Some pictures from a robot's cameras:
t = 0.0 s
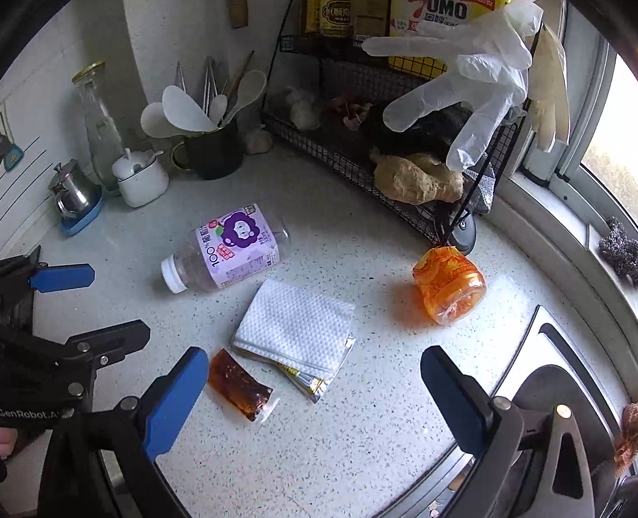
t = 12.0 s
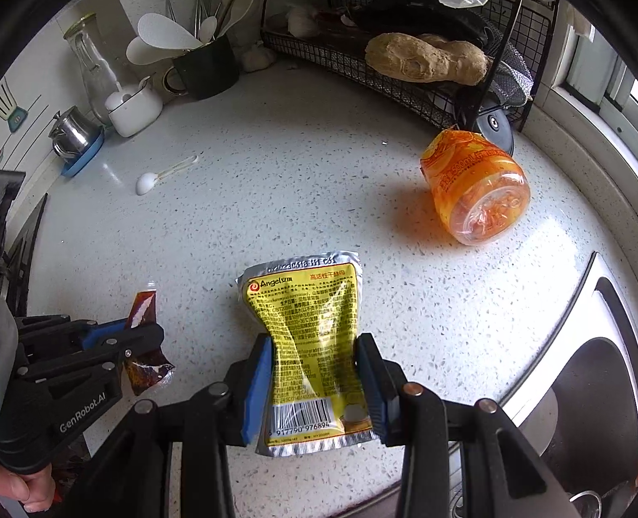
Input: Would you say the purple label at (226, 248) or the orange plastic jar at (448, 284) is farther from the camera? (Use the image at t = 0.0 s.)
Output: The purple label is more distant.
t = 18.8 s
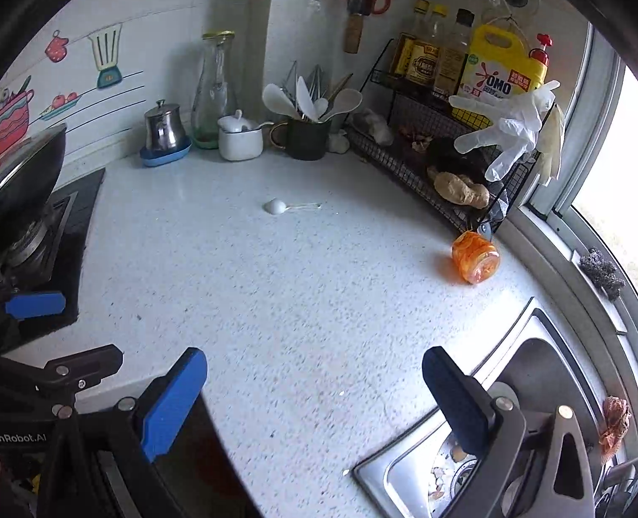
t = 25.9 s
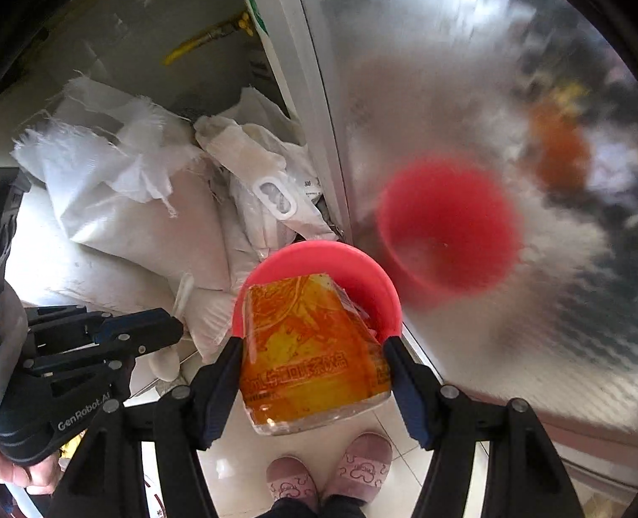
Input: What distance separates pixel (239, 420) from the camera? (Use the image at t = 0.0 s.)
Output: About 18.1 centimetres.
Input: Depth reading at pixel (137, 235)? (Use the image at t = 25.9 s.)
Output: Roughly 28.8 centimetres from the viewpoint.
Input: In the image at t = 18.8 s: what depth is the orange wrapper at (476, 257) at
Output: I'd estimate 29.0 centimetres.
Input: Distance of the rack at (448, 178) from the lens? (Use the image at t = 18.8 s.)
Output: Somewhere near 34.1 centimetres.
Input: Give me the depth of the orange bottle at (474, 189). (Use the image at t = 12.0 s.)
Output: The depth is 13.1 centimetres.
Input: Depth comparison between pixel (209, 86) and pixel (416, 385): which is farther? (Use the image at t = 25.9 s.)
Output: Pixel (209, 86) is farther.
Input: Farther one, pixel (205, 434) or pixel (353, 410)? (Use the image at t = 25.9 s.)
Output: The more distant is pixel (353, 410).
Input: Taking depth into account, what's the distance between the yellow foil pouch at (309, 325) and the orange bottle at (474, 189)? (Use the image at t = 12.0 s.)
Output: The distance is about 12.3 centimetres.
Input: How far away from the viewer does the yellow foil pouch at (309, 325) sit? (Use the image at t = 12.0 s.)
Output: The yellow foil pouch at (309, 325) sits about 11.7 centimetres away.
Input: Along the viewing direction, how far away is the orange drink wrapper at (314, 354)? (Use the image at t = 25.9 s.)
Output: Roughly 9.0 centimetres.
